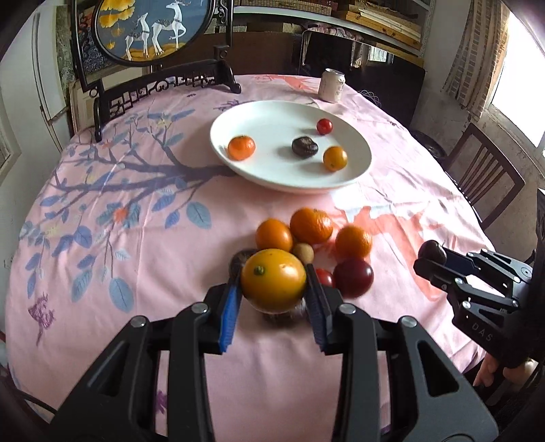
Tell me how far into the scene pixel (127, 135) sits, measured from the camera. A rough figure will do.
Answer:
13 inches
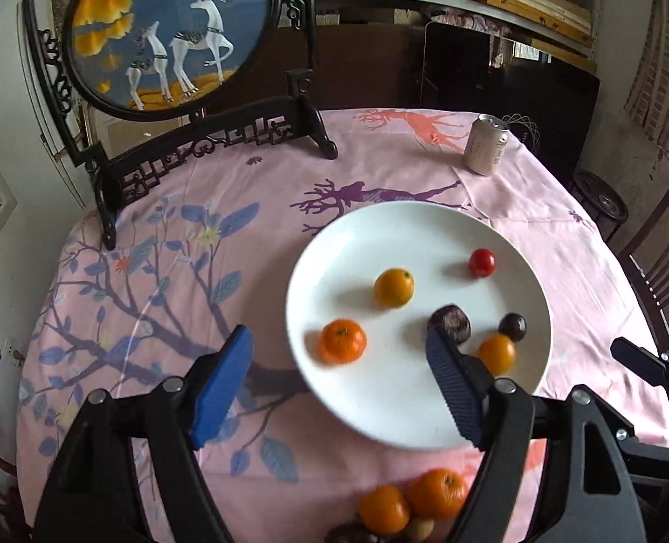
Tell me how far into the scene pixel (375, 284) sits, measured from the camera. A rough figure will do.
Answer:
10 inches
